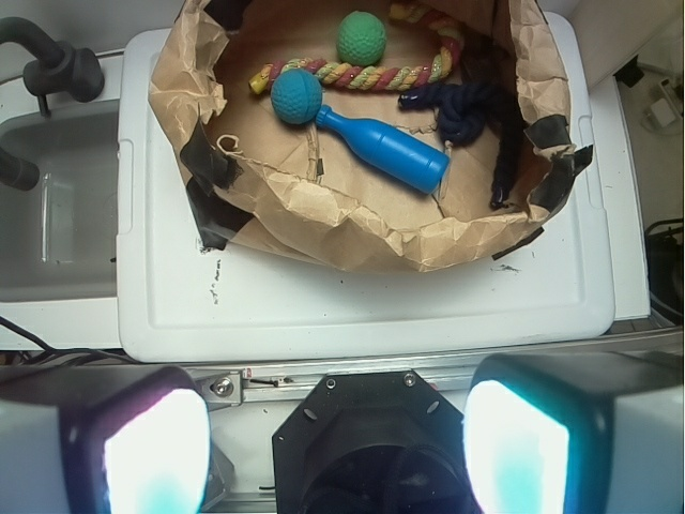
What distance separates the spot at pixel (x=446, y=383) from the camera? Reply in plain English.
=> Depth: 28.6 cm.
Camera distance of the spot at pixel (x=486, y=39)? Reply in plain English.
=> Looks like 28.1 cm.
Work out how far the spot at pixel (x=213, y=390) is from the camera's viewpoint. Reply in plain English.
=> I'd say 28.8 cm.
Is the gap between the camera and the spot at pixel (x=432, y=16) smaller than 18 cm? Answer yes or no.
=> No
How far off is the spot at pixel (x=396, y=51) from whoever took this picture? Reply in plain English.
=> 30.1 cm.
How far away does the spot at pixel (x=461, y=195) sit from the point where this was shot? Reply in plain English.
=> About 29.8 cm.
